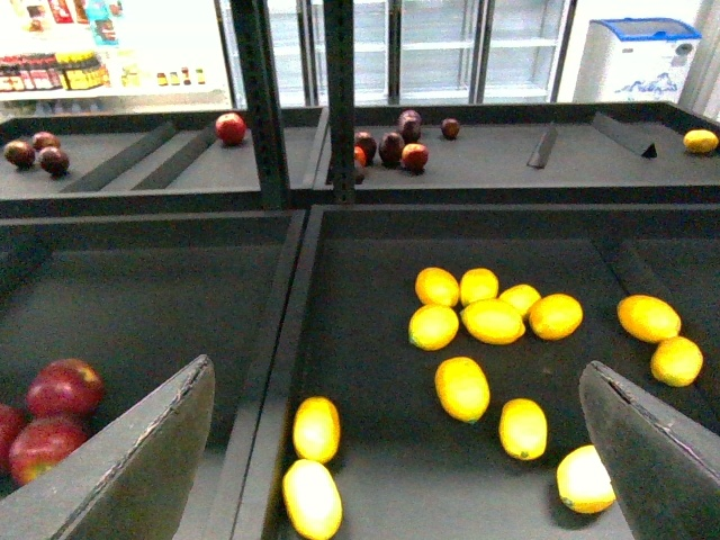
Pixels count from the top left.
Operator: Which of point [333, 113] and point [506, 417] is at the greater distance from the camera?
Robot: point [333, 113]
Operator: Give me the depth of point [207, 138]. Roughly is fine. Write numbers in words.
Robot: one thousand five hundred forty-seven millimetres
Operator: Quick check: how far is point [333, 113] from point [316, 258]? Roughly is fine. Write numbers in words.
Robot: two hundred eighty-five millimetres
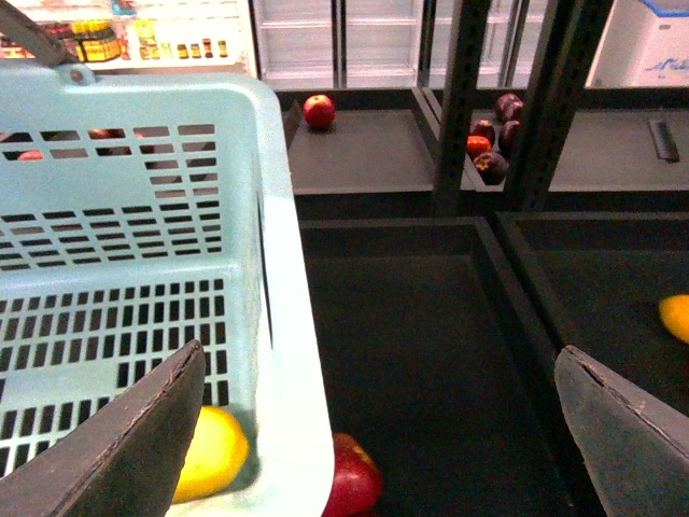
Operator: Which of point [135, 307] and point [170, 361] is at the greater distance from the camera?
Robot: point [135, 307]
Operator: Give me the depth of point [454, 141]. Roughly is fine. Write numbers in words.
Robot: seven hundred fifty-seven millimetres
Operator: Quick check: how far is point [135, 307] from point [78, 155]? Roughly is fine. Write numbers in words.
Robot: one hundred forty millimetres
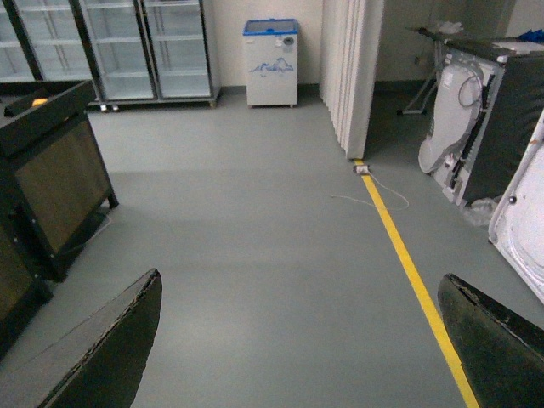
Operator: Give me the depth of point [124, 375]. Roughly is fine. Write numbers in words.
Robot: seventy-nine millimetres
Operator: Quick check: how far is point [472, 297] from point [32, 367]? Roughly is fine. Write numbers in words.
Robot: ninety-nine millimetres
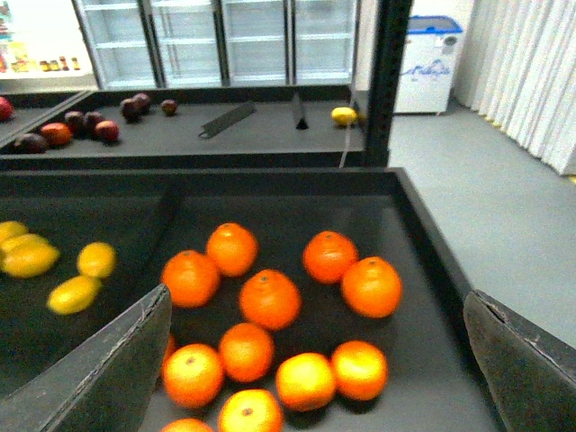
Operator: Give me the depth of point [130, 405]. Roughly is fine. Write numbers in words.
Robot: seventy-nine millimetres
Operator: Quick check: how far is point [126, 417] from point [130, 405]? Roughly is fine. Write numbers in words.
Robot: two millimetres
